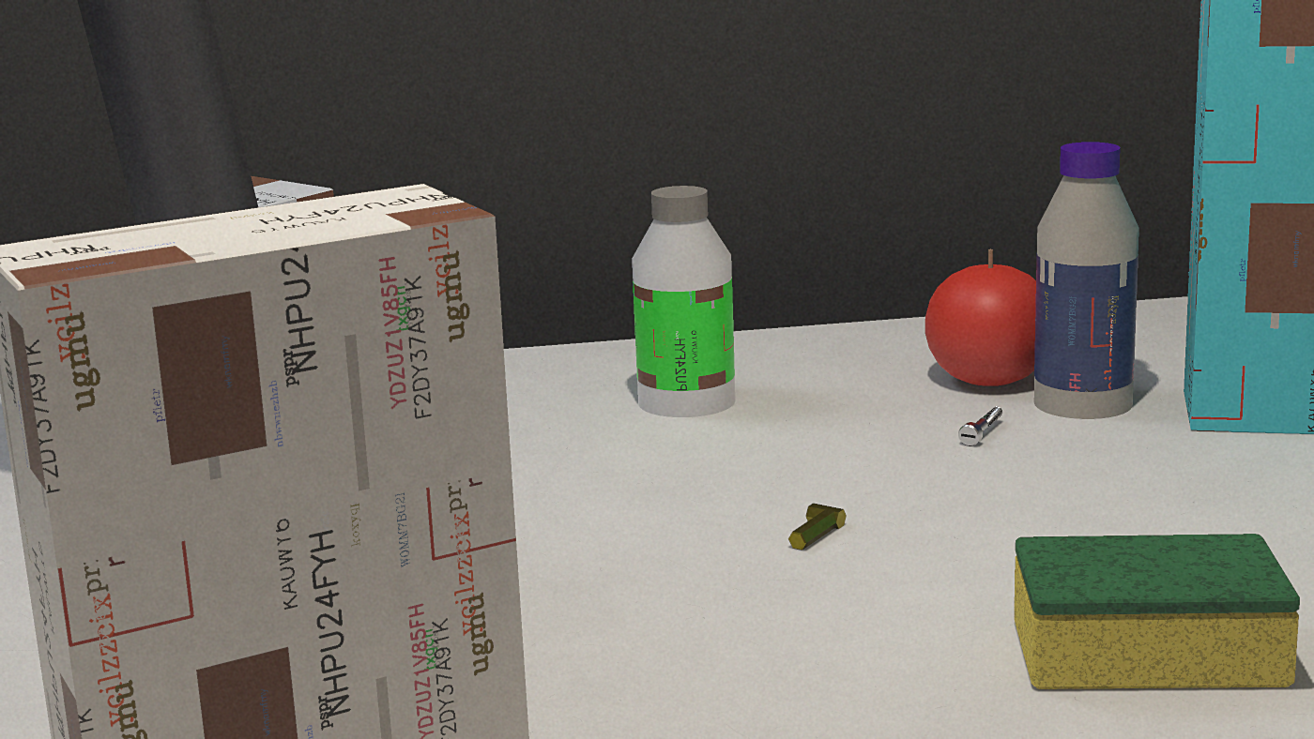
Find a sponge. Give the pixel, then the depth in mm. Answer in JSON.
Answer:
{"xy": [1154, 611], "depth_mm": 720}

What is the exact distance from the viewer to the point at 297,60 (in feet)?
4.033

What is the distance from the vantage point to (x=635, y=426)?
1041 millimetres

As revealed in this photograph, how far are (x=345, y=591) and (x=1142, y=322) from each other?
2.265ft

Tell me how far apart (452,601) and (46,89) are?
0.690 meters

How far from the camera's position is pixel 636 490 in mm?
949

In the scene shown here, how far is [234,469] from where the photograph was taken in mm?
603

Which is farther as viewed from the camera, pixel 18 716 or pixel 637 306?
pixel 637 306

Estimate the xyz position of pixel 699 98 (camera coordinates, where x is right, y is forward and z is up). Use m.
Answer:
(0.028, 1.271, 0.176)

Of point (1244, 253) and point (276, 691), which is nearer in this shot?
point (276, 691)

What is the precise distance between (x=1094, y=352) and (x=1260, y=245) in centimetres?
10.0

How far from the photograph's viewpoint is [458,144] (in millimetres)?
1259

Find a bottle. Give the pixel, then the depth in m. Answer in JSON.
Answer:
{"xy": [1086, 290], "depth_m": 1.002}

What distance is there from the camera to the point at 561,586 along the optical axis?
33.19 inches

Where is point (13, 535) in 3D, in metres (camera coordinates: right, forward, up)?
(-0.305, 0.925, -0.079)

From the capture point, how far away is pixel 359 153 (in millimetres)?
1252

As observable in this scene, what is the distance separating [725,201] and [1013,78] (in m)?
0.208

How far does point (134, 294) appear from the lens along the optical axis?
1.884 feet

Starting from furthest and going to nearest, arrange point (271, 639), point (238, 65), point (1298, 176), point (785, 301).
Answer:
point (785, 301) > point (238, 65) > point (1298, 176) > point (271, 639)
